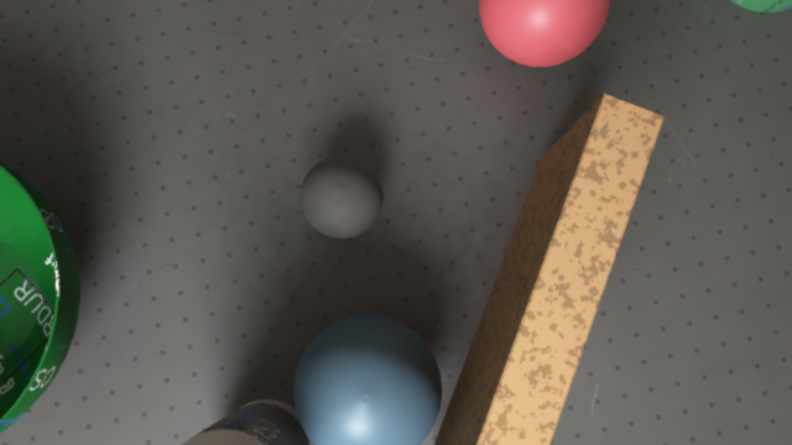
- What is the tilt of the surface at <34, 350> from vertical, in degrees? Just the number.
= 58
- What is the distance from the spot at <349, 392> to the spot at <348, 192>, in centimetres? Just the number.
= 10
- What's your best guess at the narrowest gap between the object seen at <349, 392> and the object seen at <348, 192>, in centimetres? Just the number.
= 4
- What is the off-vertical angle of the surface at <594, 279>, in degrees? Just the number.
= 90
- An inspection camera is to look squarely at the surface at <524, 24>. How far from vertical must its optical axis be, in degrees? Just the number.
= 52
